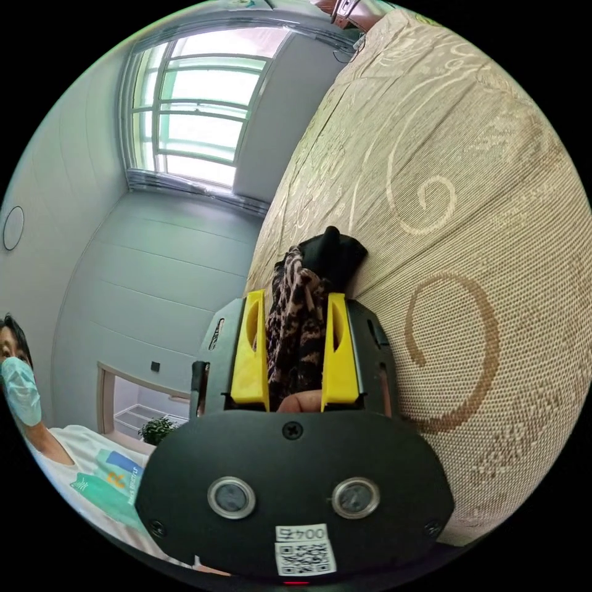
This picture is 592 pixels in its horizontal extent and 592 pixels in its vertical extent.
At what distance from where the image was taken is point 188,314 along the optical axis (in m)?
2.054

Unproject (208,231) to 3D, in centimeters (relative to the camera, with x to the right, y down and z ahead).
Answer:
(-147.1, -112.7, 246.0)

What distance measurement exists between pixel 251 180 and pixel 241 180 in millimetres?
179

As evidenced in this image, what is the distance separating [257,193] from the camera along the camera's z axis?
2525mm

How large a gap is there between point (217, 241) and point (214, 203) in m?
0.833

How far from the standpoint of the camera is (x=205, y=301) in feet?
7.230

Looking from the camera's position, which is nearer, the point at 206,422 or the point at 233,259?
the point at 206,422

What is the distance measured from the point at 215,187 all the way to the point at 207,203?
0.344 m

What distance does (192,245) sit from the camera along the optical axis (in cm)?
230.4

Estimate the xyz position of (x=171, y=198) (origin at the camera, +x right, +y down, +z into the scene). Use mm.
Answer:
(-2296, -1846, 2293)

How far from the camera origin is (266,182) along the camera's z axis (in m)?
2.277

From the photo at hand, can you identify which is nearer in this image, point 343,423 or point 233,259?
point 343,423

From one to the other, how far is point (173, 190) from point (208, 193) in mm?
682

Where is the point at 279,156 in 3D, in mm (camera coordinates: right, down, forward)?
(-255, -1937, 1825)

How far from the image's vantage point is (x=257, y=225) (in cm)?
283.3

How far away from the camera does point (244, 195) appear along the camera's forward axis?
2.595 metres

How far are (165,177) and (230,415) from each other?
3.689 metres

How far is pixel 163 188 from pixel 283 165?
7.250 ft

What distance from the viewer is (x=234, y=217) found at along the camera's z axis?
106.33 inches

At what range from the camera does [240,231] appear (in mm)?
2694
